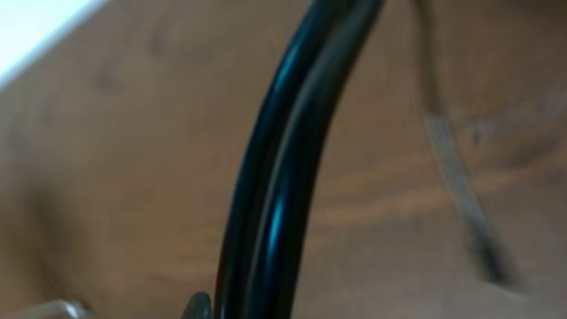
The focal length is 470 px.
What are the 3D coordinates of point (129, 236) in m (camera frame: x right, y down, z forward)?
(-0.159, 0.080, 0.465)

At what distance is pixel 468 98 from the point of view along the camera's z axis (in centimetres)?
32.7

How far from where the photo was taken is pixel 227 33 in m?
0.436

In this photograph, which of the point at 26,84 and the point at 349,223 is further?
the point at 26,84

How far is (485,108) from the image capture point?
321 mm

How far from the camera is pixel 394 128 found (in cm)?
34.8

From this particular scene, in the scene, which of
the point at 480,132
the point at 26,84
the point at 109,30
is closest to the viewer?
the point at 480,132

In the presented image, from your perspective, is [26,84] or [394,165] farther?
[26,84]

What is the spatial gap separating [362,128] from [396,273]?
10.7cm

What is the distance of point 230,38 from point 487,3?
0.211 meters

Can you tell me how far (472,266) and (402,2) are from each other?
0.627ft

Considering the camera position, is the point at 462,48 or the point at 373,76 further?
the point at 373,76

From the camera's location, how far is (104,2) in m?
0.537

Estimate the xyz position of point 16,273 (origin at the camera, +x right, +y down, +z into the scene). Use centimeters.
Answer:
(-34.6, 14.9, 55.8)

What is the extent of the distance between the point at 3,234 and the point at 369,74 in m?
0.525

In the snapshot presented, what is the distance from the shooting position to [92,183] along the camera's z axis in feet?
1.658

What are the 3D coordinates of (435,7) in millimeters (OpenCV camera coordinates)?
(104, -106, 346)

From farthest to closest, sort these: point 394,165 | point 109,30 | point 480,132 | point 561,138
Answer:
point 109,30 → point 394,165 → point 480,132 → point 561,138

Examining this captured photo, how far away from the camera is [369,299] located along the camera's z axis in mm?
338

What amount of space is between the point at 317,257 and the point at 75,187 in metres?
0.317

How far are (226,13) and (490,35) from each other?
0.227 metres

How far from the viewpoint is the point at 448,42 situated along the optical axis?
1.110ft

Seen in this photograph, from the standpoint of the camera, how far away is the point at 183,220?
432mm
